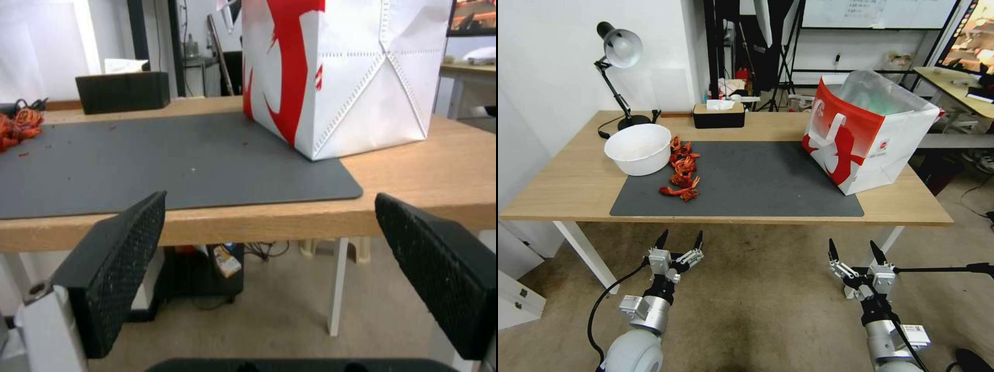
<question>Which one's nearer, the bag at (341, 77) or the surface at (238, 267)?</question>
<answer>the bag at (341, 77)</answer>
<question>Camera-to-surface at (235, 256) range?</question>
<answer>approx. 132.8 cm</answer>
<question>How big is the depth gap between the surface at (186, 264) and the surface at (401, 331)?</question>
<answer>approx. 26.4 cm</answer>
<question>How much distance separates the camera from the surface at (384, 51)?</question>
<answer>approx. 30.5 cm</answer>
<question>Is the distance from the camera to the surface at (122, 136) smaller than the distance from the camera to the surface at (199, 261)?</question>
<answer>yep</answer>
